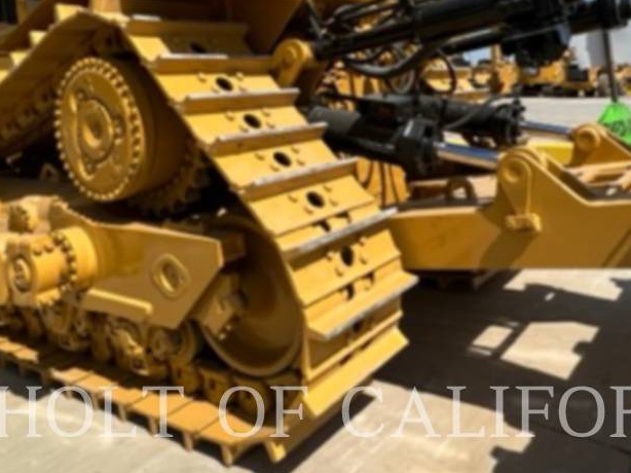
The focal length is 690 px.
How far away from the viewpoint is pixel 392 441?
3.02m

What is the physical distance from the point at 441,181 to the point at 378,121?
2.69 feet

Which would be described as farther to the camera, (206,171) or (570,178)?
(206,171)

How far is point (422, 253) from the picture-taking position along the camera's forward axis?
9.75 feet

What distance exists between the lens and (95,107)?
119 inches

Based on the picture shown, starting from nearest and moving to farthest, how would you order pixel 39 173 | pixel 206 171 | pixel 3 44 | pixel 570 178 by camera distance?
pixel 570 178 → pixel 206 171 → pixel 3 44 → pixel 39 173

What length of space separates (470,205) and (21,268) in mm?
1955

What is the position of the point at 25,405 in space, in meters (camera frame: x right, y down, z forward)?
(-1.39, 0.78, 3.62)

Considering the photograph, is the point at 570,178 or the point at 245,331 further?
the point at 245,331

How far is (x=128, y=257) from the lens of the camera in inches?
123

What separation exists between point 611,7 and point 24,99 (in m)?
2.88

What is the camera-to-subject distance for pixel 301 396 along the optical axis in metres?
2.69

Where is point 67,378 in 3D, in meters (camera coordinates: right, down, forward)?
(-1.19, 0.66, 3.59)

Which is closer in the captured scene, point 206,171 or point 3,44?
point 206,171

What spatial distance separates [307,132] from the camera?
2.96 metres

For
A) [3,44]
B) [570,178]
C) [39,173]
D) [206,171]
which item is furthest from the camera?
[39,173]

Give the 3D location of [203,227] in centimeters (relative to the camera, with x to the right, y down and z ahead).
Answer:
(-46, -6, 299)

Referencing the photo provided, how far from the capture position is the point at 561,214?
8.34 ft

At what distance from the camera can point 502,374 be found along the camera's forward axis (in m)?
3.53

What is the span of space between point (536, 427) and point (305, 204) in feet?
4.60

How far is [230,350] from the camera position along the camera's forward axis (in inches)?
128

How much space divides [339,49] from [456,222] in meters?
0.98

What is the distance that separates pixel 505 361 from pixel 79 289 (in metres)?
2.13
